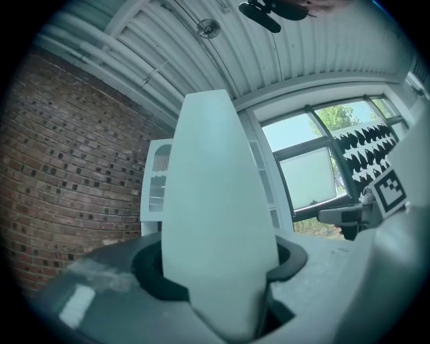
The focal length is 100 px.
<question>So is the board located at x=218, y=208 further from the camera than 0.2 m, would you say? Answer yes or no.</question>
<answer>no</answer>
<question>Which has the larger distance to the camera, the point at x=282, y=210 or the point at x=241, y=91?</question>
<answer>the point at x=241, y=91</answer>
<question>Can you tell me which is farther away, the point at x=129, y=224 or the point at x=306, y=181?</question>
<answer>The point at x=306, y=181 is farther.</answer>
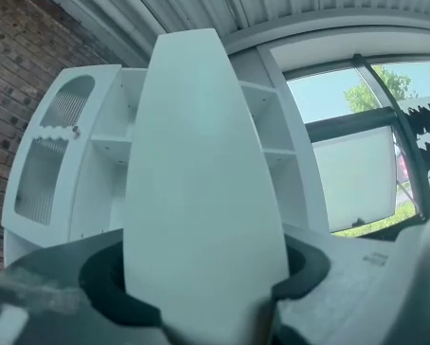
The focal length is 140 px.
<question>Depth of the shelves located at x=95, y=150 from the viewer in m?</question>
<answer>About 0.338 m.</answer>
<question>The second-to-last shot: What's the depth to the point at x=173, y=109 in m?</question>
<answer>Depth: 1.087 m.</answer>
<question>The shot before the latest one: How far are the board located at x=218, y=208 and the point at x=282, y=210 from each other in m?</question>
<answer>About 1.069 m apart.</answer>
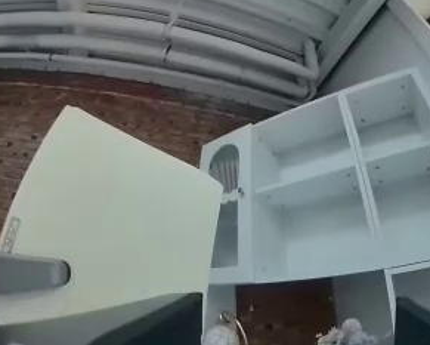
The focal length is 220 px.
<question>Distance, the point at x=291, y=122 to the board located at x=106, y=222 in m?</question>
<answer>That's roughly 0.813 m.</answer>
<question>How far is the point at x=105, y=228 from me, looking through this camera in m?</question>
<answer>It's roughly 0.250 m from the lens.</answer>
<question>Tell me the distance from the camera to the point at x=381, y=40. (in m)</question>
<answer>The point at x=381, y=40 sits about 0.948 m away.</answer>
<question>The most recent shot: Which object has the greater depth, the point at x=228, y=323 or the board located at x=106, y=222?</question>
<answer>The farther one is the point at x=228, y=323.</answer>
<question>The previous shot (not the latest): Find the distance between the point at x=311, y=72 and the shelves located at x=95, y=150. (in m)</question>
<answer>1.652 m or so.</answer>
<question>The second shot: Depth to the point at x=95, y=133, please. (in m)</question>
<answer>Around 0.329 m.</answer>
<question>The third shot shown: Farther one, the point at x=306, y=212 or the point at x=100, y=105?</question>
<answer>The point at x=100, y=105 is deeper.</answer>
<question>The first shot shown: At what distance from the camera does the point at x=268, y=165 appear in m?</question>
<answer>It's roughly 1.032 m from the lens.</answer>
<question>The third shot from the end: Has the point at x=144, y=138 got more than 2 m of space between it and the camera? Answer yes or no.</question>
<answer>no</answer>
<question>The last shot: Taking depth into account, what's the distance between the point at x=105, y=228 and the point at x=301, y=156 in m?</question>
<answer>Around 0.926 m.</answer>
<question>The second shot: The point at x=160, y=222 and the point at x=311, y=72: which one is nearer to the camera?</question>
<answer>Looks like the point at x=160, y=222.</answer>
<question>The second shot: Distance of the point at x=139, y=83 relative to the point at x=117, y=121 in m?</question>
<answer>0.183 m or so.</answer>
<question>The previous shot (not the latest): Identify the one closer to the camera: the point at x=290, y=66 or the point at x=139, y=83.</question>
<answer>The point at x=139, y=83, it seems.</answer>
